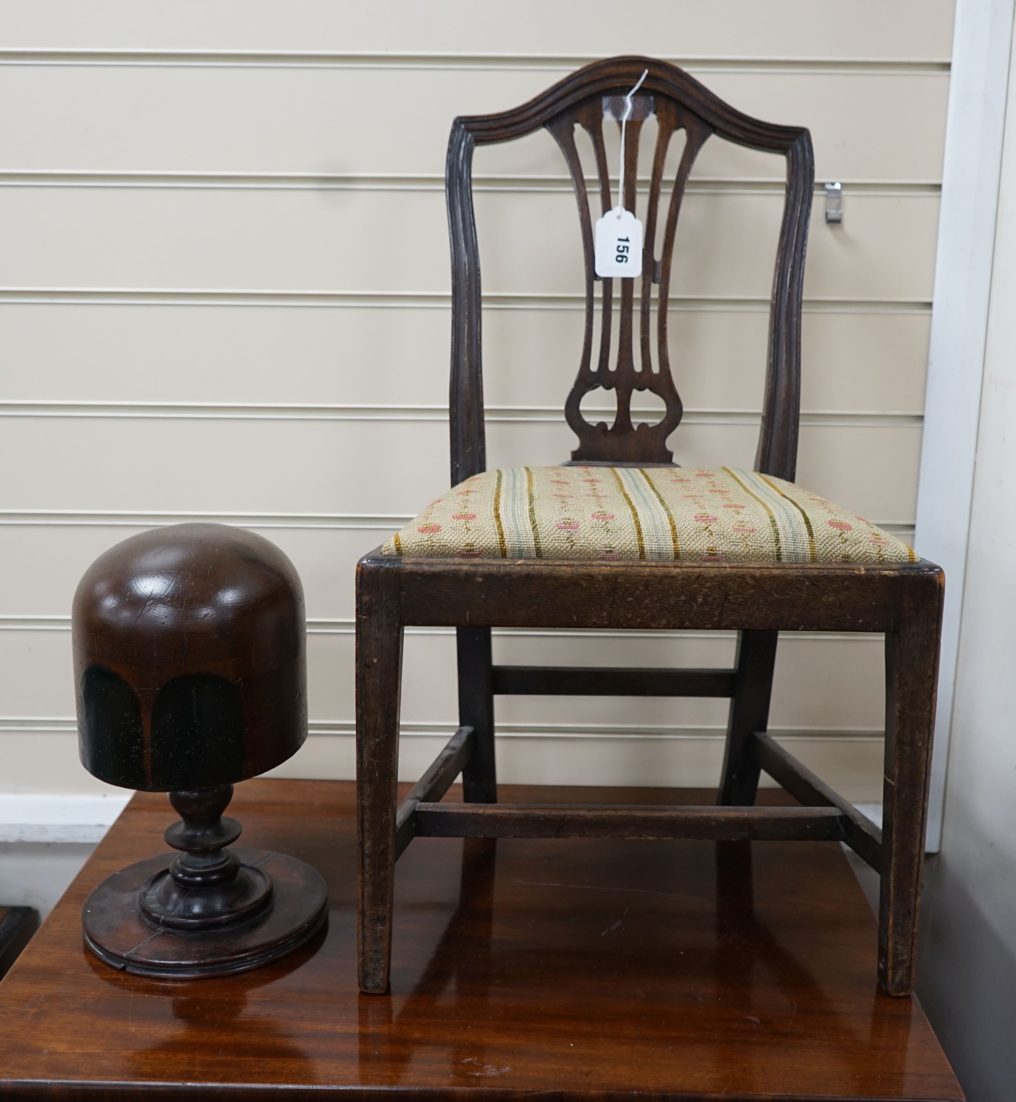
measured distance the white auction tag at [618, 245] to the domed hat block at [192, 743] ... 2.1 feet
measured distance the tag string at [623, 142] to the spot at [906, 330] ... 1.3 feet
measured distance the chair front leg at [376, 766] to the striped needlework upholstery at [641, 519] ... 1.0 feet
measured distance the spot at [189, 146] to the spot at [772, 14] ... 2.1 feet
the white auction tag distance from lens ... 5.0 feet
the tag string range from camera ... 5.1 feet
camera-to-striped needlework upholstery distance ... 4.1 feet
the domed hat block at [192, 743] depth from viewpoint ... 4.4 feet
